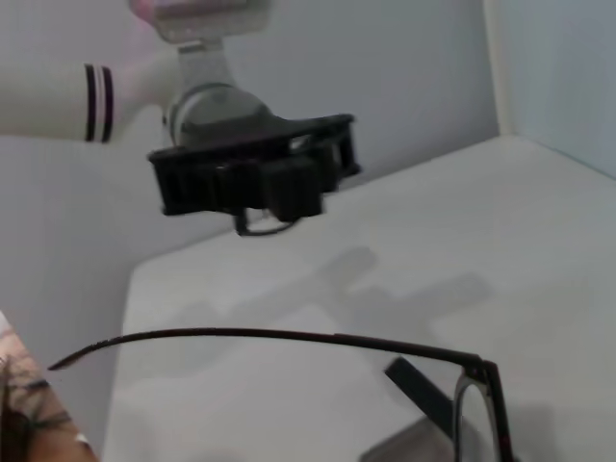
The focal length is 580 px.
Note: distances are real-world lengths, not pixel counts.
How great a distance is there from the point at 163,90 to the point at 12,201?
40.9cm

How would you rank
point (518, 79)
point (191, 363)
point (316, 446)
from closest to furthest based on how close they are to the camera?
point (316, 446), point (191, 363), point (518, 79)

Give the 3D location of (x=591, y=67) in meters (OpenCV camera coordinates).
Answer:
(0.307, -0.183, 0.653)

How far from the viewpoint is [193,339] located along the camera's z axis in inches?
24.90

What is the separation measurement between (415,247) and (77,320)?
49.6cm

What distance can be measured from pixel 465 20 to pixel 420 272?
38.8 centimetres

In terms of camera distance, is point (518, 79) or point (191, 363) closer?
point (191, 363)

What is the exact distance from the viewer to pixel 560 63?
704 mm

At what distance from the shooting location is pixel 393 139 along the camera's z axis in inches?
33.66

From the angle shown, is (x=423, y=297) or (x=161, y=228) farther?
(x=161, y=228)

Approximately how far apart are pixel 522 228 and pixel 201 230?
1.421ft

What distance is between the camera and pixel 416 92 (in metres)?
0.832

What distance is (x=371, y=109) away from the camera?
2.704 feet

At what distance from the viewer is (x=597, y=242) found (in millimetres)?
595

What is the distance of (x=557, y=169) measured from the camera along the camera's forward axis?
0.750 m

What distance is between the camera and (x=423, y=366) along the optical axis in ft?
1.661

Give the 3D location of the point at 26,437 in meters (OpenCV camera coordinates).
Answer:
(-0.825, 0.587, 1.684)

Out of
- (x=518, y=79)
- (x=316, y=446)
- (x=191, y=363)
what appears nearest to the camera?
(x=316, y=446)

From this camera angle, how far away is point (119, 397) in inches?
22.70

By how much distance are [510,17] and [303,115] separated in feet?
0.975

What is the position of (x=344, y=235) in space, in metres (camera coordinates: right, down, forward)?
(0.038, 0.004, 0.744)

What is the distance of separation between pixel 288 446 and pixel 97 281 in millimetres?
466
